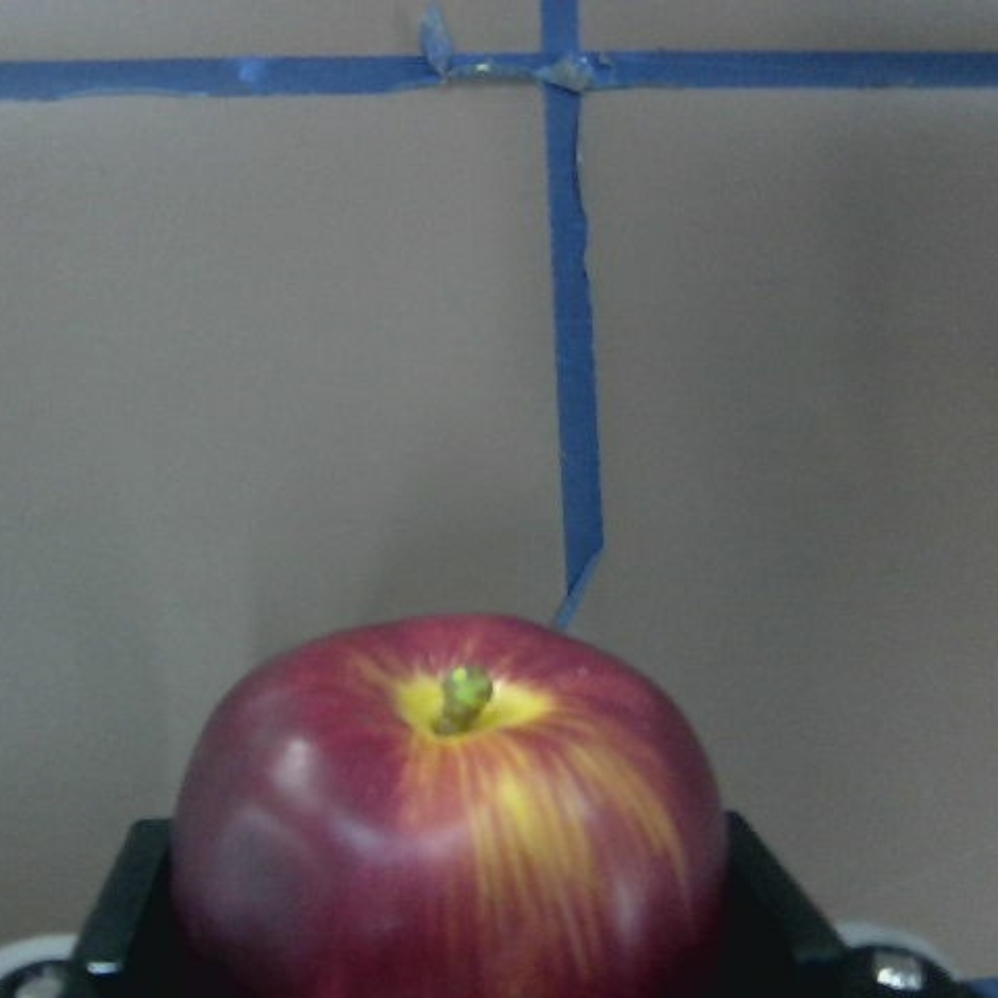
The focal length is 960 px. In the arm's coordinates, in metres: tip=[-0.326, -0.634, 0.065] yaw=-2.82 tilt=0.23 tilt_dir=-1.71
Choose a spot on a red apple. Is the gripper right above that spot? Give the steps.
Red apple: pixel (450, 834)
Spot straight below the gripper: (431, 848)
Offset right in the image ≈ -0.001 m
Offset up in the image ≈ 0.009 m
Image right, in the arm's axes = (cos(yaw), sin(yaw)) = (cos(-2.82), sin(-2.82)) = (-0.949, -0.316)
Image up, in the arm's axes = (-sin(yaw), cos(yaw)) = (0.316, -0.949)
Move = offset right × image right + offset up × image up = -0.001 × (-0.949, -0.316) + 0.009 × (0.316, -0.949) = (0.004, -0.008) m
Target = tip + move = (-0.326, -0.634) + (0.004, -0.008) = (-0.322, -0.642) m
Length of the move = √(0.004² + (-0.008)²) = 0.009 m
Lined up (within 0.02 m)? 0.009 < 0.02, so yes
